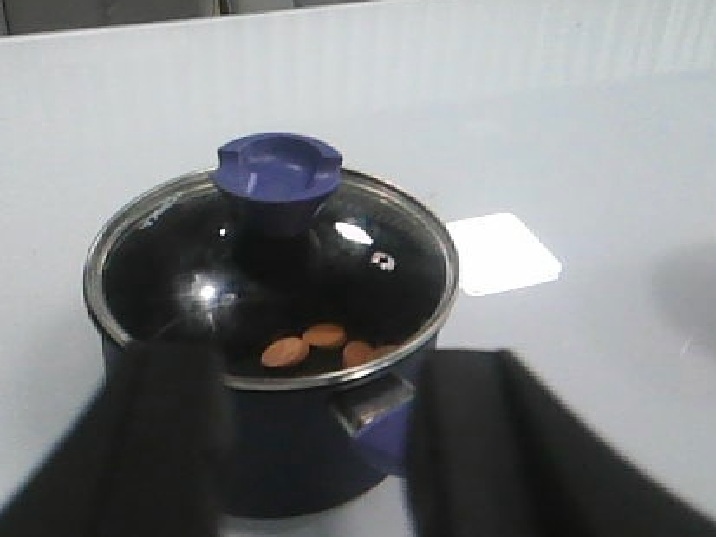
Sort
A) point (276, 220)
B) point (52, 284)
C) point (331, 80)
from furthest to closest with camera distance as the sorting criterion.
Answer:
1. point (331, 80)
2. point (52, 284)
3. point (276, 220)

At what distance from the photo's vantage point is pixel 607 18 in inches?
36.63

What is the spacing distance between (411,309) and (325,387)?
5.6 centimetres

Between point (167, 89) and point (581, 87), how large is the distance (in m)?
0.377

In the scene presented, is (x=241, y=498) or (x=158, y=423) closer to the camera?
(x=158, y=423)

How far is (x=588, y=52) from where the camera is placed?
85.3 cm

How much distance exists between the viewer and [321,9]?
3.027 feet

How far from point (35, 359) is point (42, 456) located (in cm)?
7.1

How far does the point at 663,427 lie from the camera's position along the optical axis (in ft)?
1.483

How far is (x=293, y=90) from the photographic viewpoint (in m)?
0.758

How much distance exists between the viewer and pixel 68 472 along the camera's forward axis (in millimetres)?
89

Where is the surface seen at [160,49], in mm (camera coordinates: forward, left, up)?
(819, 194, 215)

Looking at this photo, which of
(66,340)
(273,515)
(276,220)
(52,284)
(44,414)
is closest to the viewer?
(276,220)

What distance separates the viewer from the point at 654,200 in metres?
0.632

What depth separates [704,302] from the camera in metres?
0.536

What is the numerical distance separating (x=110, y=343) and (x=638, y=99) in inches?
22.72

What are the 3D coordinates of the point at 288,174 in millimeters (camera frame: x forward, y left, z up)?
(380, 31, 42)

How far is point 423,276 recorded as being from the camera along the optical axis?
384mm

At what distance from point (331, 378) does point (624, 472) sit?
255 mm

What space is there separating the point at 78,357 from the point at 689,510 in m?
0.427

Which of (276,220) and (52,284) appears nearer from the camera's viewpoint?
(276,220)

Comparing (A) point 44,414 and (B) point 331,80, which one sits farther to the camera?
(B) point 331,80

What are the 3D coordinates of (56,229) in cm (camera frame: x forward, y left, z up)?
(56.7, 20.3, 2.6)
